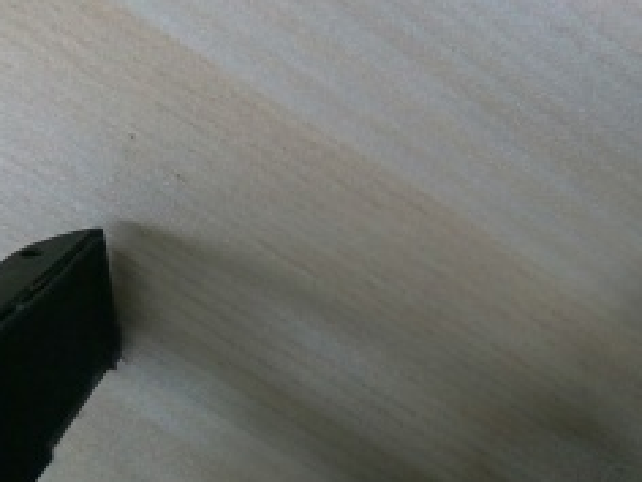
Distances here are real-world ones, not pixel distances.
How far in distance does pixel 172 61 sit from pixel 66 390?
5.0 centimetres

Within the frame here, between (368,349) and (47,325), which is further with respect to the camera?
(368,349)

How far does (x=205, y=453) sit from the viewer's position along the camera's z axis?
0.103m

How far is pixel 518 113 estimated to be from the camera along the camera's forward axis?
0.297 ft

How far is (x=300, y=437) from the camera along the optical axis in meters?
0.101

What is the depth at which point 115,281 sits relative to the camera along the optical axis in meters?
0.099

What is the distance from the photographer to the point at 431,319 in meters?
0.097

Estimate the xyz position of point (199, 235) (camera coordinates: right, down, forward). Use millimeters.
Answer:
(-19, -1, 97)

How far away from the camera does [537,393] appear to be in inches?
3.85

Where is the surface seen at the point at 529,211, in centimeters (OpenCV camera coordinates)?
(3.3, -0.5, 9.3)

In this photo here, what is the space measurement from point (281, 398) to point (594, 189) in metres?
0.061

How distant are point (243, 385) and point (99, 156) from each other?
0.145ft

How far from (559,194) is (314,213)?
39 mm

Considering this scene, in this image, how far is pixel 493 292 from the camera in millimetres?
95

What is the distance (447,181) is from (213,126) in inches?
1.50

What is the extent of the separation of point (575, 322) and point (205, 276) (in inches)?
2.39

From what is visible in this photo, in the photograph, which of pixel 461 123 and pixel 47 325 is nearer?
pixel 47 325

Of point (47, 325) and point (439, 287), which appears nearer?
point (47, 325)

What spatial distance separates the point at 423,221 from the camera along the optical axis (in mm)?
94

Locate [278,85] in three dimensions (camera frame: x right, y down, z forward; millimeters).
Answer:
(-6, -24, 92)

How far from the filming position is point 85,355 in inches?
3.16
